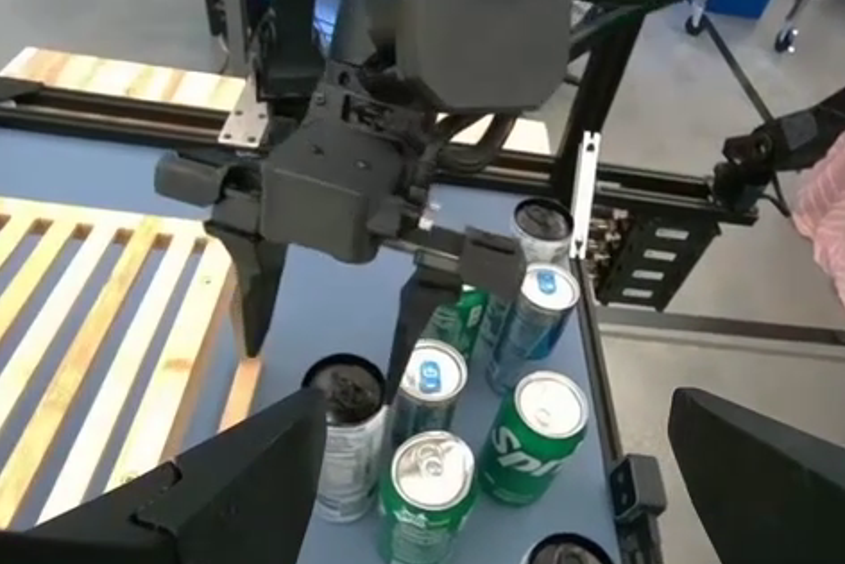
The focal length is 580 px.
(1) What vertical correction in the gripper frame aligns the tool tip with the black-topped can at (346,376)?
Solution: 109 millimeters down
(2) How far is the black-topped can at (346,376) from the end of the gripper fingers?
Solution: ~272 millimeters
